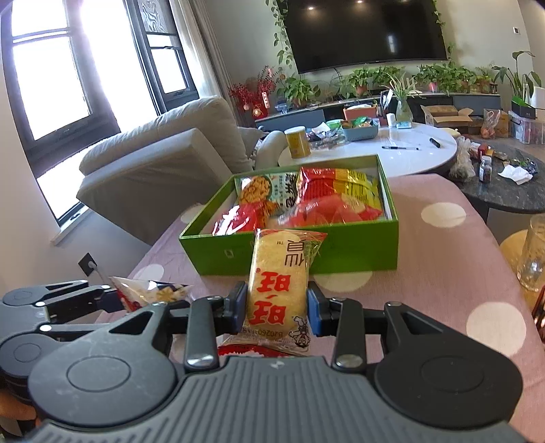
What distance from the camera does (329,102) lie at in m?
2.162

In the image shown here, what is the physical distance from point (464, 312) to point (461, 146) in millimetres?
866

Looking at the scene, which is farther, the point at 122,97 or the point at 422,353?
the point at 122,97

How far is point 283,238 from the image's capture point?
150mm

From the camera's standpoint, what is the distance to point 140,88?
4.901ft

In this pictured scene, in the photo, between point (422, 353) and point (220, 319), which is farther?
point (220, 319)

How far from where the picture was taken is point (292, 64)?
2087mm

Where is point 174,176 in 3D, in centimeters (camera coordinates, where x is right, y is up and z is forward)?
(-25.5, 12.6, 60.0)

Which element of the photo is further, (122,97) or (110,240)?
(122,97)

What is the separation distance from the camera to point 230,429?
0.035m

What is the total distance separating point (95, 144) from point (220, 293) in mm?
1331

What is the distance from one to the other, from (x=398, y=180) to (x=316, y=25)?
7.462ft

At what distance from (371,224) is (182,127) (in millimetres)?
554

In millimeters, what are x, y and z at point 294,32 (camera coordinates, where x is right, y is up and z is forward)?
(181, 1834, 1881)

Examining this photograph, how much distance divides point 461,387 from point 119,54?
2.090m

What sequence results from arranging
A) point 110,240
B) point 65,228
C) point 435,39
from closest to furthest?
point 65,228 → point 110,240 → point 435,39

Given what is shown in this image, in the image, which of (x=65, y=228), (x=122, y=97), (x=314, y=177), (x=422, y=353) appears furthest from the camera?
(x=122, y=97)

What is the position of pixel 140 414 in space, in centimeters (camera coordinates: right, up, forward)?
(-2.7, -3.8, 3.5)

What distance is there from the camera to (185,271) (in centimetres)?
37.4

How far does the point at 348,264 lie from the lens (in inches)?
10.77

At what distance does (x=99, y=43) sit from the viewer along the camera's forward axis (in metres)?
1.031

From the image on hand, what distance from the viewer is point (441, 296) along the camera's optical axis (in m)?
0.210

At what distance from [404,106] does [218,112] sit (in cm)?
91.0
